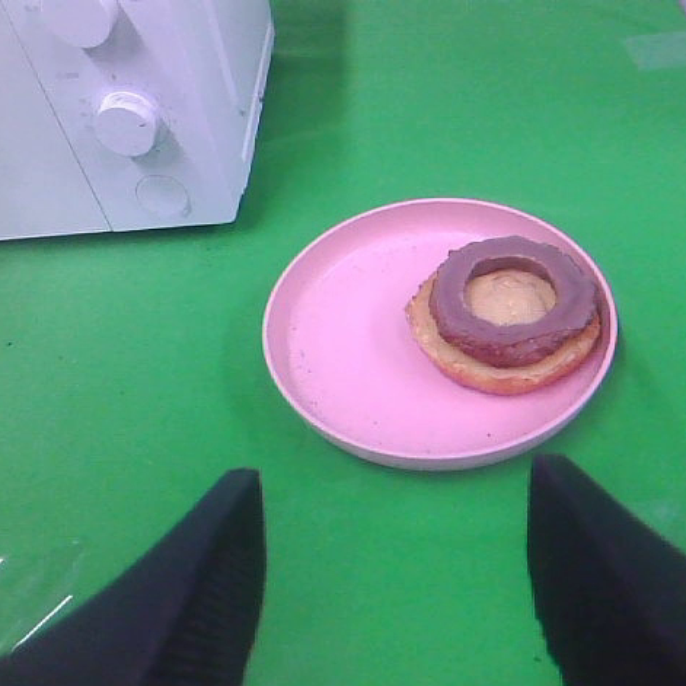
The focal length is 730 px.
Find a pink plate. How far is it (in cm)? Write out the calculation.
Position in the image: (338, 350)
Edges: (264, 334), (616, 334)
Size in pixels = 616 - 264 = 352 px
Real size: about 21.1 cm
Distance from the camera = focal length * real size / size in pixels = 730 * 21.1 / 352 = 43.8 cm
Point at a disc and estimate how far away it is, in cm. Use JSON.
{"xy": [466, 303], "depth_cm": 43.7}
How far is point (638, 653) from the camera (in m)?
0.076
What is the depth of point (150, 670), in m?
0.068
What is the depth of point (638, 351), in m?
0.454
